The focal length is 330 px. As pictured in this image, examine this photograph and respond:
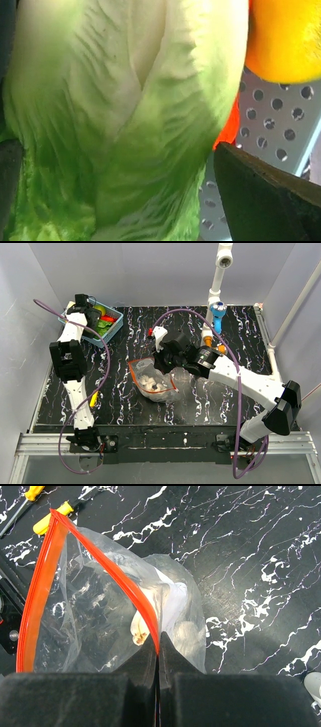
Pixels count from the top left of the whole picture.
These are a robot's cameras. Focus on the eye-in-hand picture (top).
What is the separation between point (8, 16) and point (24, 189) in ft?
0.228

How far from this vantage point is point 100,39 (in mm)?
105

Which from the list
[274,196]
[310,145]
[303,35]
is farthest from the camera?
[310,145]

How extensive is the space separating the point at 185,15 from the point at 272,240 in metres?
0.072

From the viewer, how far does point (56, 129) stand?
11.8cm

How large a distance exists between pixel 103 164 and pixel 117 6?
54 mm

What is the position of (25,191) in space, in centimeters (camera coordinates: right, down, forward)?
(-5.6, 3.0, 13.2)

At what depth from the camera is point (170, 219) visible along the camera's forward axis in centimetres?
13.2

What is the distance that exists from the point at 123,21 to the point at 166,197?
0.066 meters

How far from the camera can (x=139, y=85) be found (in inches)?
4.30

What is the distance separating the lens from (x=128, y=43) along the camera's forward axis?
106 mm

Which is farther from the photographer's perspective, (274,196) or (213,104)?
(213,104)

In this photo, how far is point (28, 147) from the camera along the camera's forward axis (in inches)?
4.94

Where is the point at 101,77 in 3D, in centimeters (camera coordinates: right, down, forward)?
(-2.0, -1.4, 10.9)

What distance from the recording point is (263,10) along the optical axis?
161mm

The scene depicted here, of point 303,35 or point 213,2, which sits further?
point 303,35

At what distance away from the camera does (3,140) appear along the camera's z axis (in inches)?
5.25
